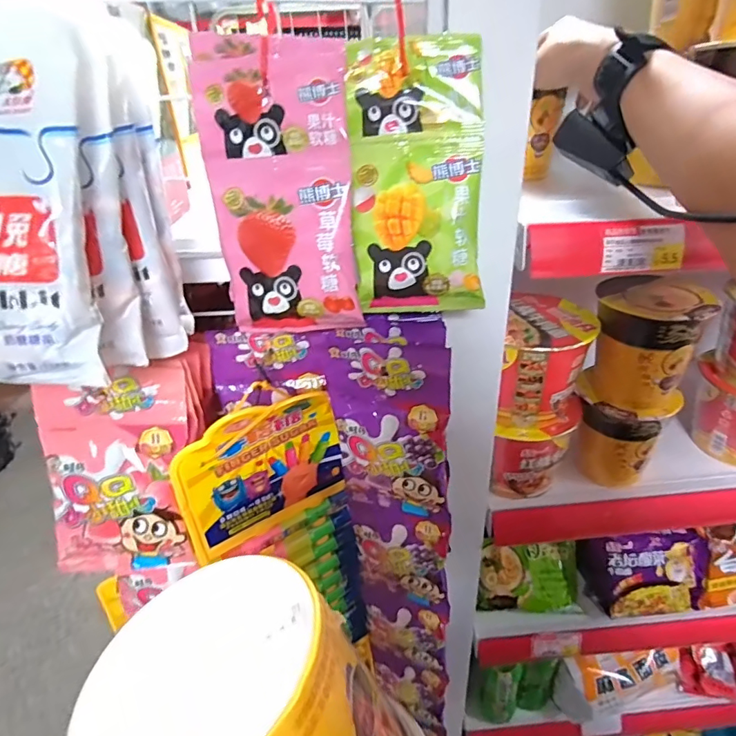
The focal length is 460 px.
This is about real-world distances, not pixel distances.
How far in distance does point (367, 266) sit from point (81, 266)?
0.551 ft

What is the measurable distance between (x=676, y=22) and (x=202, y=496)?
570mm

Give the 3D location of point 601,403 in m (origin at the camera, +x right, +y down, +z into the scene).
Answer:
(0.254, 0.038, 0.487)

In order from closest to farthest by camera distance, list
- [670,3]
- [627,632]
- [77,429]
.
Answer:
[77,429], [670,3], [627,632]

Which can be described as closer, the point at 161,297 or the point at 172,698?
the point at 172,698

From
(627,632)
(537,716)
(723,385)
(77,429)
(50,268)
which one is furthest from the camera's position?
(537,716)

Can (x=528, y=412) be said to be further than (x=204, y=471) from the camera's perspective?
Yes

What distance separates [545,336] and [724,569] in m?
0.53

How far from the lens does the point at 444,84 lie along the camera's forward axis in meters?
0.28

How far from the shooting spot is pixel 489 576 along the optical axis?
68.9cm

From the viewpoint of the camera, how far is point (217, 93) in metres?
0.29

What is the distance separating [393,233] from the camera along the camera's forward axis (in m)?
0.31

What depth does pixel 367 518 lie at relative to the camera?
400mm

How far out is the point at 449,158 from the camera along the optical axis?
0.982ft

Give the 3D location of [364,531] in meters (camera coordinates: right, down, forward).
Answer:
(-0.001, 0.140, 0.404)

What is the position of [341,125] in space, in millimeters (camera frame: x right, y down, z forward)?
(-16, -153, 289)

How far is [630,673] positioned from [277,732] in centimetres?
90.5

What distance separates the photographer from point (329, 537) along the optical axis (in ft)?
1.38

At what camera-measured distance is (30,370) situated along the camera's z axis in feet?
0.75

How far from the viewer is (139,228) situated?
0.27 meters

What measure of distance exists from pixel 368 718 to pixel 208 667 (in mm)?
58

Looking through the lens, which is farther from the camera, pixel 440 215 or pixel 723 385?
pixel 723 385

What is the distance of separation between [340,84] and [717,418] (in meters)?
0.56
